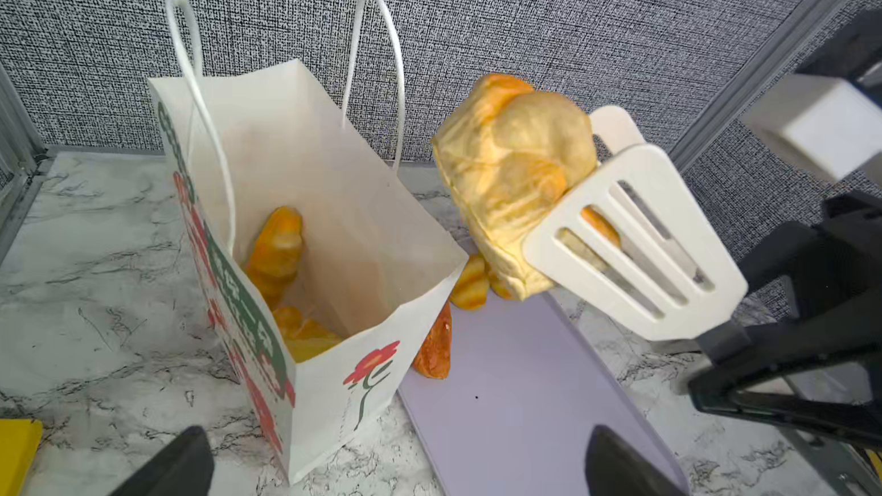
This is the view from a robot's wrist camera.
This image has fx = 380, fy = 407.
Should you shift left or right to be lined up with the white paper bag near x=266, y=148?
Left.
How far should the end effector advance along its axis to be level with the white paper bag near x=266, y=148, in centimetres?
27.6 cm.
